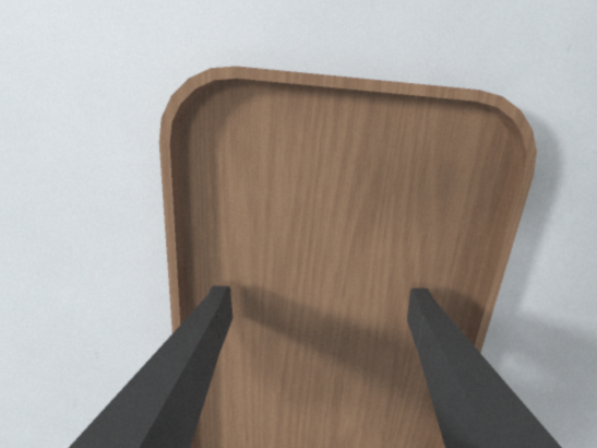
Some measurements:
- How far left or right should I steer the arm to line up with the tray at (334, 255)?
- 0.6 cm to the right or so.
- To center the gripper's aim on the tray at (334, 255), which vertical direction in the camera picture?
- Head up to aim at the tray at (334, 255).
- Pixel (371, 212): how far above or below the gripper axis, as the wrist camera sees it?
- Pixel (371, 212) is 3.7 cm up.
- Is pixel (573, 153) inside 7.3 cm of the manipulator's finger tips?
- No
